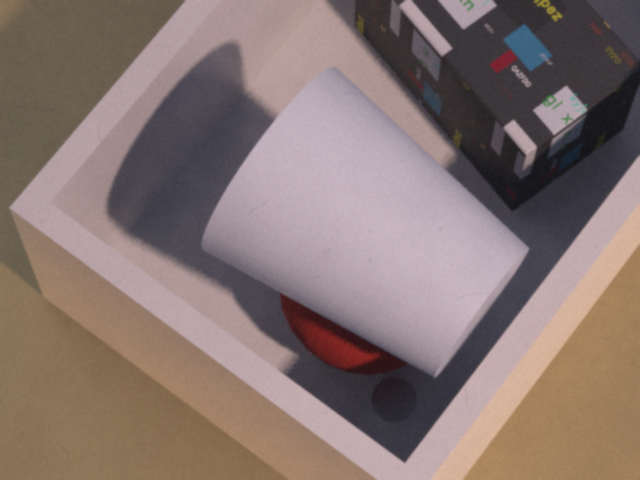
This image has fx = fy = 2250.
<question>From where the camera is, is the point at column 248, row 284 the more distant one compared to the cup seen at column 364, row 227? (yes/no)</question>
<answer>yes</answer>
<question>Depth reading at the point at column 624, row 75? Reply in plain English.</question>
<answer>The depth of the point at column 624, row 75 is 965 millimetres.</answer>
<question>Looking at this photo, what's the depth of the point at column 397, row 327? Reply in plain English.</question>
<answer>The estimated depth of the point at column 397, row 327 from the camera is 866 millimetres.</answer>
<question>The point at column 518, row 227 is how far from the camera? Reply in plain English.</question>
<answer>The camera sees the point at column 518, row 227 at a depth of 1022 millimetres.</answer>
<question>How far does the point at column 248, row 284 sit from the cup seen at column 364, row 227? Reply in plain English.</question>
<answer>The 3D distance between the cup seen at column 364, row 227 and the point at column 248, row 284 comes to 166 millimetres.</answer>
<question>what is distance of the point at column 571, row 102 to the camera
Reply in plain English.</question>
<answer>The point at column 571, row 102 is at a depth of 961 millimetres.</answer>
